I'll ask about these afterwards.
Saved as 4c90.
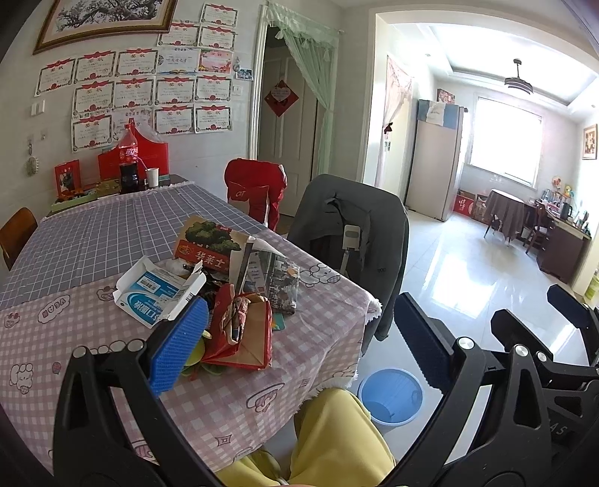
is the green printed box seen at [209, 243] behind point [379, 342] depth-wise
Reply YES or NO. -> NO
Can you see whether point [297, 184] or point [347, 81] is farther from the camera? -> point [297, 184]
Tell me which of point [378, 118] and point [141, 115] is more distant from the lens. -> point [378, 118]
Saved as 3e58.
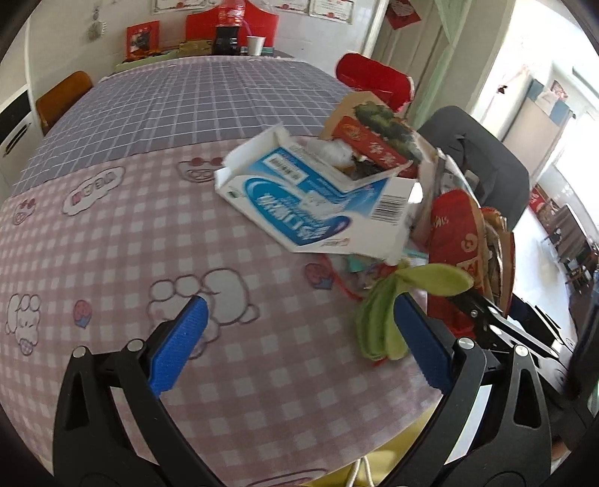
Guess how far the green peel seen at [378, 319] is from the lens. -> 0.13 m
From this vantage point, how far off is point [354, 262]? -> 0.19 m
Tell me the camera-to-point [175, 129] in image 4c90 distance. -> 1.20 m
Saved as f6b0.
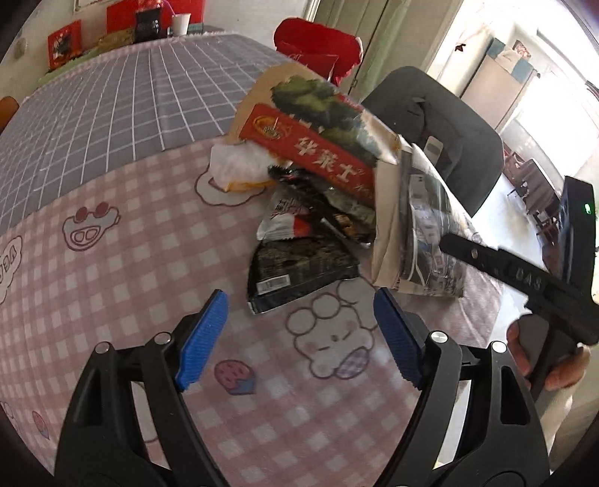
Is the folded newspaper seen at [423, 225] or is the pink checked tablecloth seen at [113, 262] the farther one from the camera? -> the folded newspaper
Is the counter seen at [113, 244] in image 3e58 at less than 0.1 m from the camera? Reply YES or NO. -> NO
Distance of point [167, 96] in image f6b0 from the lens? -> 0.25 m
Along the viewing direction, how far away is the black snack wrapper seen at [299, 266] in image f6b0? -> 0.15 m
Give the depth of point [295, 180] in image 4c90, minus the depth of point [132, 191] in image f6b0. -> 2.39 m
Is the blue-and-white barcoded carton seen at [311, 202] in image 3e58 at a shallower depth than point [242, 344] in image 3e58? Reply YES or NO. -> NO
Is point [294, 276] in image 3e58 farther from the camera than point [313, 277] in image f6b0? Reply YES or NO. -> YES
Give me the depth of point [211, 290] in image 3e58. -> 0.16 m
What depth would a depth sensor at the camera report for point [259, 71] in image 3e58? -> 0.54 m
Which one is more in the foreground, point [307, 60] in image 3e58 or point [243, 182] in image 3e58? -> point [243, 182] in image 3e58
